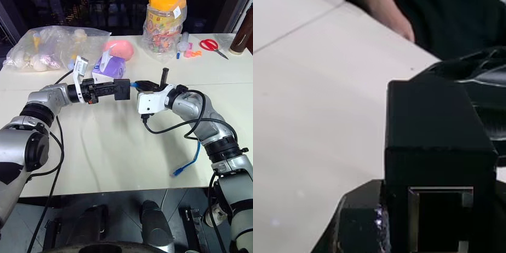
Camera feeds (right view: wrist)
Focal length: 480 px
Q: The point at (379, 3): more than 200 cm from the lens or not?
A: No
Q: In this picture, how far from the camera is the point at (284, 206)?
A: 27.8 cm or so.
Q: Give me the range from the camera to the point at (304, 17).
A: Maybe 58.3 cm.
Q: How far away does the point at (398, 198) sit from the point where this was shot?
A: Depth: 8.4 cm.
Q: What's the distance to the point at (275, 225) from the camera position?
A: Depth: 26.0 cm.
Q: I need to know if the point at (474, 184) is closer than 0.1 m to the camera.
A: Yes
